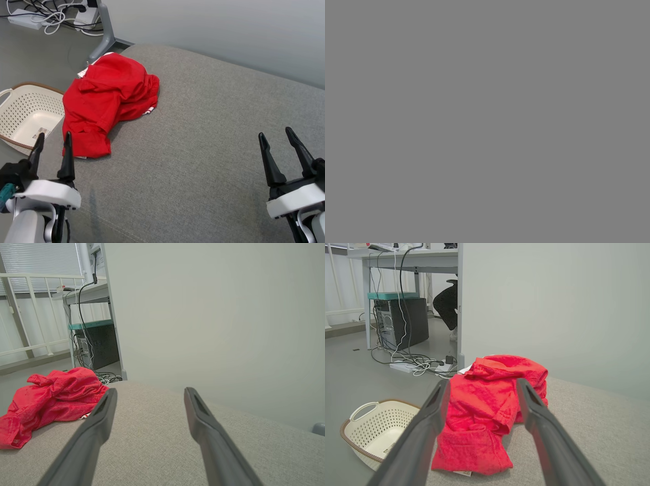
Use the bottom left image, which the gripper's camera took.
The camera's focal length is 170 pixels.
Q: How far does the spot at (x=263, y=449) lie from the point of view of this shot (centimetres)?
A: 26.4 cm.
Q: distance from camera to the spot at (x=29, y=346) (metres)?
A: 2.136 m.
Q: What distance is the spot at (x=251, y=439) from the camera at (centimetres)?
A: 28.7 cm.
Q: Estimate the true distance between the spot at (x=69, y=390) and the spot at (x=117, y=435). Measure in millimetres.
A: 146 mm.
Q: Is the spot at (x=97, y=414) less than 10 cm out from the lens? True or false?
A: True.
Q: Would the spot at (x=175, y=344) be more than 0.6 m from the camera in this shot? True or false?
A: True.
